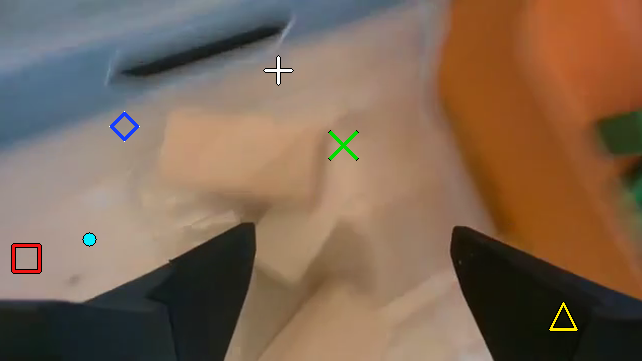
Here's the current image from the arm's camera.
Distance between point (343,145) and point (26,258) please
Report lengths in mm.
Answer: 150 mm
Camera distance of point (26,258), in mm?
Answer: 139 mm
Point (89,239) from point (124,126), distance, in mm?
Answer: 55 mm
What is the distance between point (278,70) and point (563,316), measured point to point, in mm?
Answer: 161 mm
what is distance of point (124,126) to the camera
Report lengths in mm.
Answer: 159 mm
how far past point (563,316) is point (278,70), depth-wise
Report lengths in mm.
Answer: 117 mm
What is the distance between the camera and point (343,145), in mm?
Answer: 174 mm
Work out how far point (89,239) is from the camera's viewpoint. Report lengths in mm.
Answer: 144 mm
